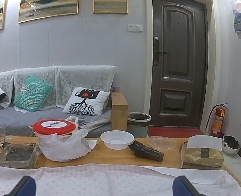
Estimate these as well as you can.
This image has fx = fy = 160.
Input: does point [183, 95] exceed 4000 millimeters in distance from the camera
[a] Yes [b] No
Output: b
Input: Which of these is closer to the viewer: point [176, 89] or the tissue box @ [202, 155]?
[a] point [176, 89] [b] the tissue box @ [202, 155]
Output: b
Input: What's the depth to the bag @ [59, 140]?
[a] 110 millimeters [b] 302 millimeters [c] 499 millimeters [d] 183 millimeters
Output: c
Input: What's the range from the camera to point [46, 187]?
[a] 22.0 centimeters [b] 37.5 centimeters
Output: b
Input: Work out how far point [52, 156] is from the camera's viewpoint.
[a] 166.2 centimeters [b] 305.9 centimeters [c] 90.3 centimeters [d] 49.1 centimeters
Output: d
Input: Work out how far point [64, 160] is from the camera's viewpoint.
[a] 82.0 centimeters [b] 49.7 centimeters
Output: b
